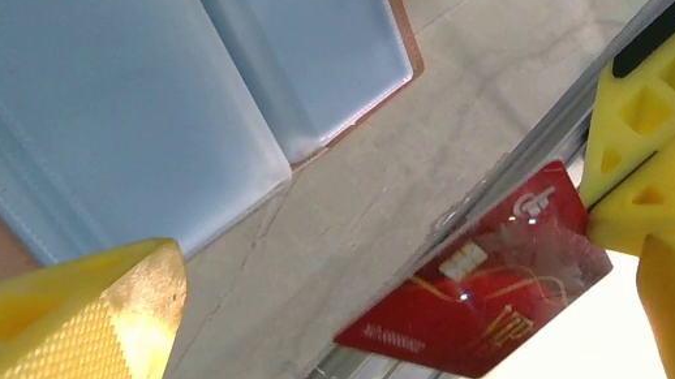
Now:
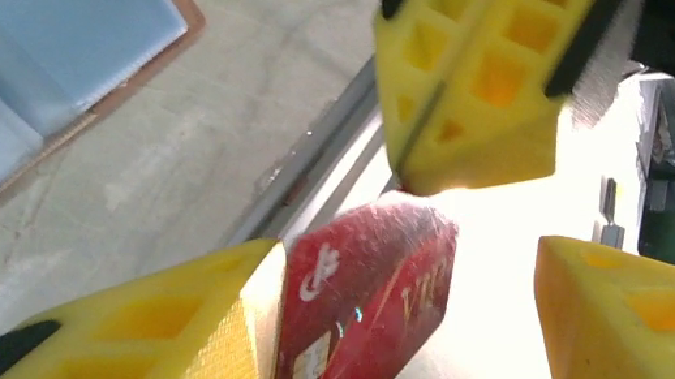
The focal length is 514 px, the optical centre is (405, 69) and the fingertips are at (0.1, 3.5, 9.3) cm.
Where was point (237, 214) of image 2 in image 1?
[413, 251]
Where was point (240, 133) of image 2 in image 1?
[428, 175]
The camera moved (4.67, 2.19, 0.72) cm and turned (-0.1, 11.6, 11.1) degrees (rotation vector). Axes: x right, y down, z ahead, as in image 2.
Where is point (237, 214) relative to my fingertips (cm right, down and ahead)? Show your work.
Match in image 1: (413, 251)
Lens distortion: small
Without the rotation = (413, 251) rotated by (0.1, -11.6, -11.1) degrees = (344, 257)
Parallax in x = 344 - 237 = 107 px
Pixels from centre = 344 - 405 = -61 px
Depth = (focal length * move right - pixels from centre * move ahead) / parallax = (514 * 4.67 - (-61) * 0.72) / 107 = (2400.38 - (-43.92)) / 107 = 2444.3 / 107 = 22.8 cm
Right of the camera = (x - centre x) * depth / focal length = (237 - 405) * 22.8 / 514 = -7.5 cm
Down from the camera = (y - centre y) * depth / focal length = (214 - 69) * 22.8 / 514 = 6.4 cm
Offset = (right, down, depth) - fingertips = (-7.5, 6.4, 22.8) - (0.1, 3.5, 9.3) = (-7.6, 2.9, 13.5) cm
Between the fingers? no
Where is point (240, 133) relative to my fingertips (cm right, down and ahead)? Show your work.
Match in image 1: (428, 175)
Lens distortion: small
Without the rotation = (428, 175) rotated by (0.1, -11.6, -11.1) degrees = (344, 179)
Parallax in x = 344 - 240 = 104 px
Pixels from centre = 344 - 405 = -61 px
Depth = (focal length * move right - pixels from centre * move ahead) / parallax = (514 * 4.67 - (-61) * 0.72) / 104 = (2400.38 - (-43.92)) / 104 = 2444.3 / 104 = 23.5 cm
Right of the camera = (x - centre x) * depth / focal length = (240 - 405) * 23.5 / 514 = -7.5 cm
Down from the camera = (y - centre y) * depth / focal length = (133 - 69) * 23.5 / 514 = 2.9 cm
Offset = (right, down, depth) - fingertips = (-7.5, 2.9, 23.5) - (0.1, 3.5, 9.3) = (-7.6, -0.6, 14.2) cm
Between the fingers? no
